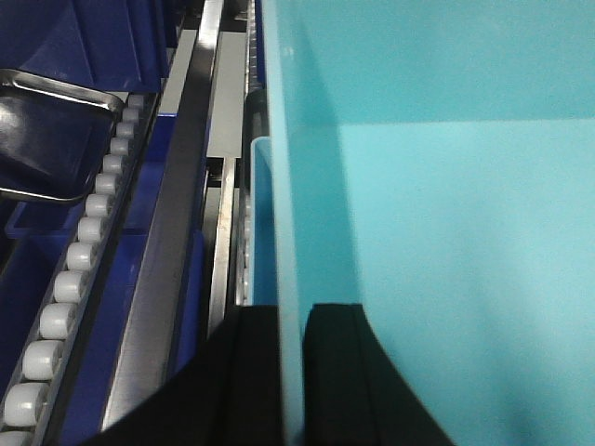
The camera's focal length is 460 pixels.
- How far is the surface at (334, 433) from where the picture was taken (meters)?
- 0.069 meters
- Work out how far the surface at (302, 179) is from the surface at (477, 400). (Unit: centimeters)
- 12.5 centimeters
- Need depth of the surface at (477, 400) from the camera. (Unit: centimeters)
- 19.3 centimeters
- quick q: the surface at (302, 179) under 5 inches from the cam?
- No
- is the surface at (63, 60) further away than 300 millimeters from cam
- Yes
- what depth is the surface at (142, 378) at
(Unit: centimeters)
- 31.9 centimeters
